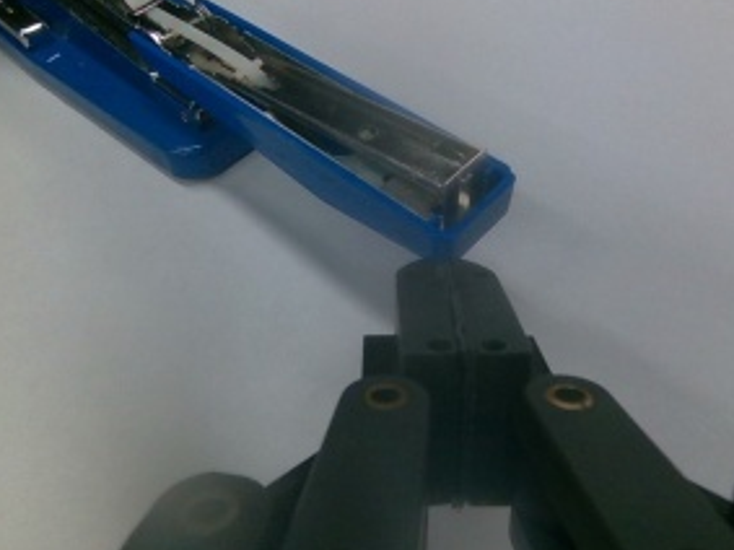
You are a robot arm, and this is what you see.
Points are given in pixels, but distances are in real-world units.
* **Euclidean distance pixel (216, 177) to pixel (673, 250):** 12.9 cm.
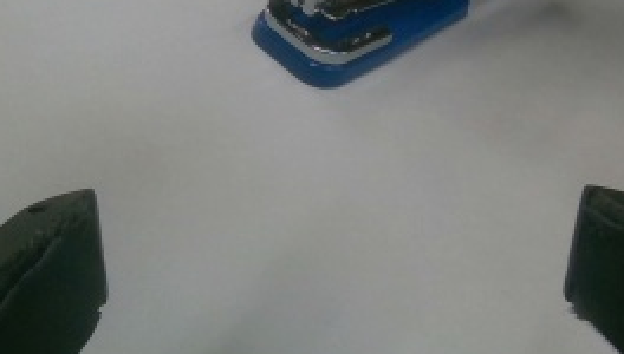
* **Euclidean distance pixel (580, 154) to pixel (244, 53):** 16.7 cm.
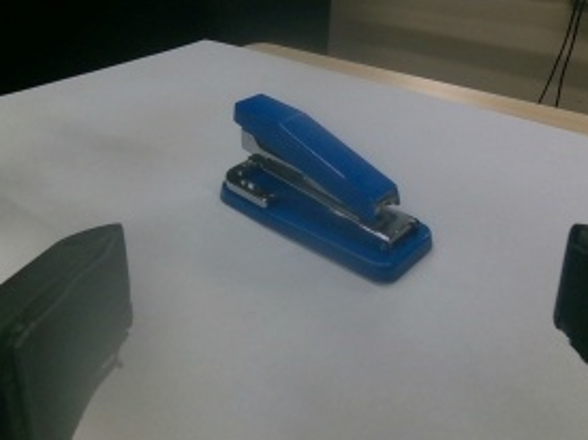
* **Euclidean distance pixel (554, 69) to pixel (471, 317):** 135.3 cm.
